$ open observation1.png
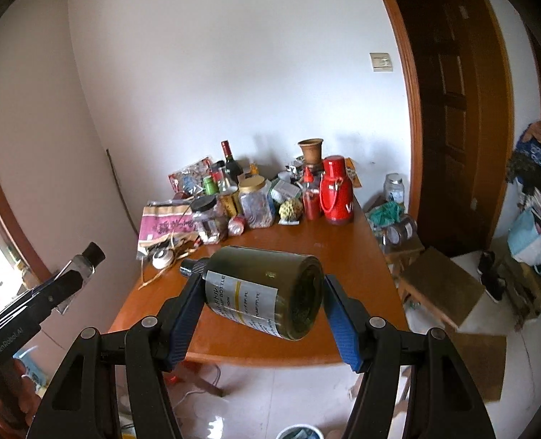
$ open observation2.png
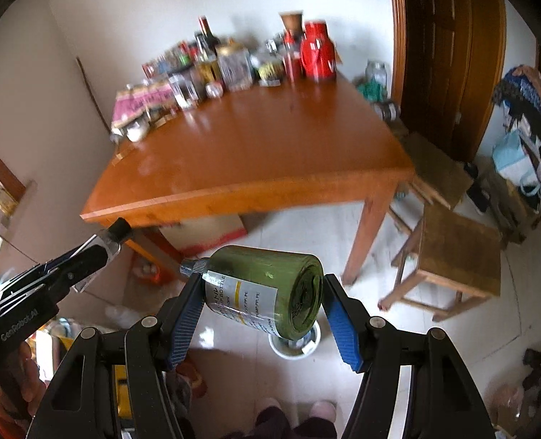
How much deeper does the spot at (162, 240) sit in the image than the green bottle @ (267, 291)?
My estimate is 94 cm.

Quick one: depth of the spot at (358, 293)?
The depth is 87 cm.

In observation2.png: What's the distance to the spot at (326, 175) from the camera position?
It's 33 cm away.

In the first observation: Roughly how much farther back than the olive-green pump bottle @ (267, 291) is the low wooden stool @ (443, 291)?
48 cm, approximately.

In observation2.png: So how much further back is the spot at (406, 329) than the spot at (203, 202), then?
Something like 34 cm.

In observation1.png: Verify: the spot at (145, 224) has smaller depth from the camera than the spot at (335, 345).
No.

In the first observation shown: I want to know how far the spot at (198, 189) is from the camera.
94 cm or so.

